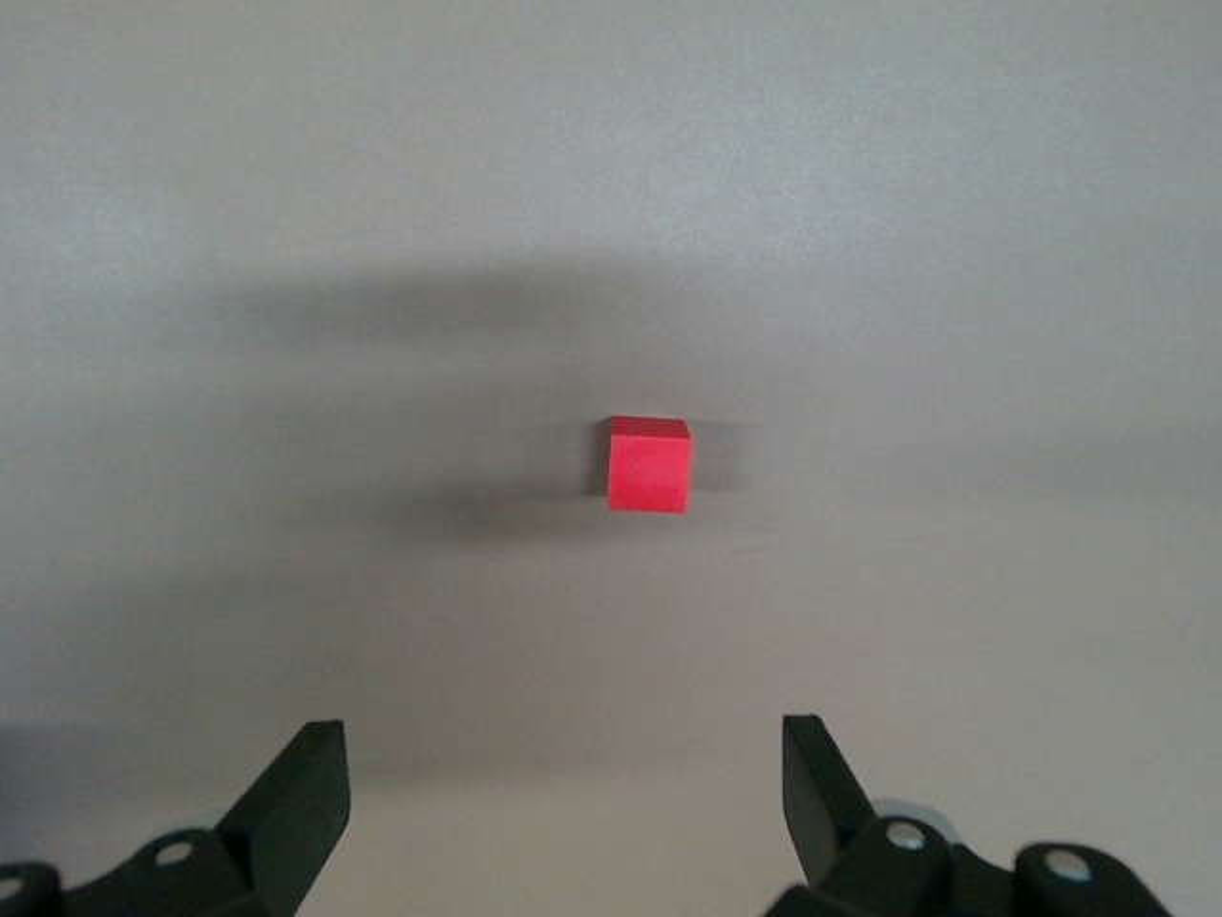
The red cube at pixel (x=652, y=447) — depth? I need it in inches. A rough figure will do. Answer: 13 inches
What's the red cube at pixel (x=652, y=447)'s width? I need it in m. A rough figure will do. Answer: 0.04 meters
